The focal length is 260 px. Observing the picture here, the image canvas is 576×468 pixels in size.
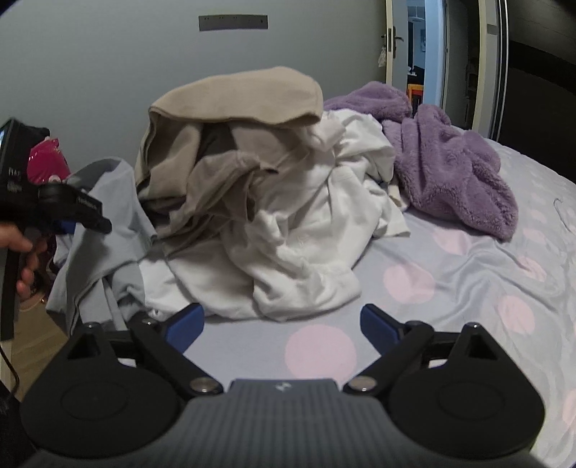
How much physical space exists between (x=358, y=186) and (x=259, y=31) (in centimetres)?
142.6

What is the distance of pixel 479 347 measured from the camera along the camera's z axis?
0.071 m

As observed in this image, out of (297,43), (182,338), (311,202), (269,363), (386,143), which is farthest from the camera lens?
(297,43)

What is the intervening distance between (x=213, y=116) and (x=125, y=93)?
46.86 inches

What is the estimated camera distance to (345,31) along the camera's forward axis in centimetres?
144.6

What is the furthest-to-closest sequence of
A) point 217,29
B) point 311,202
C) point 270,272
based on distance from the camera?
point 217,29 > point 311,202 > point 270,272

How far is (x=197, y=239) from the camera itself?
0.291 meters

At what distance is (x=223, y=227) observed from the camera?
11.03 inches

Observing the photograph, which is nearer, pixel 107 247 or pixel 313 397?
pixel 313 397

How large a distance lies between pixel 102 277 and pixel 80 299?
0.040m

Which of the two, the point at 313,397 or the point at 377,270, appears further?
the point at 377,270

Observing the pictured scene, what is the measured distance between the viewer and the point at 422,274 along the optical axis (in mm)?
330

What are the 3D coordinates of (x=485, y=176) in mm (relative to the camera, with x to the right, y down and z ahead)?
(414, -139, 429)

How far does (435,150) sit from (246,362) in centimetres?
46.6

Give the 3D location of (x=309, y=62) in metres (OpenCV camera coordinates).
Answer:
(0.168, -1.171, 1.461)

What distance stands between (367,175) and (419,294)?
0.685ft

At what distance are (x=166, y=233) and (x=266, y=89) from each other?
0.192 metres

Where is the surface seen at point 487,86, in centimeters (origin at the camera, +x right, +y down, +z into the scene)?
(163.9, -126.2, 141.0)

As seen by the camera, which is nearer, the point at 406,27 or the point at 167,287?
the point at 167,287

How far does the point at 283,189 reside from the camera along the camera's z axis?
0.951 ft

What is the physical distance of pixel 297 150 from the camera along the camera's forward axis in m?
0.261

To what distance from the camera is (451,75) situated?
2.494 meters

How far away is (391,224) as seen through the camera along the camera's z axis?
16.11 inches
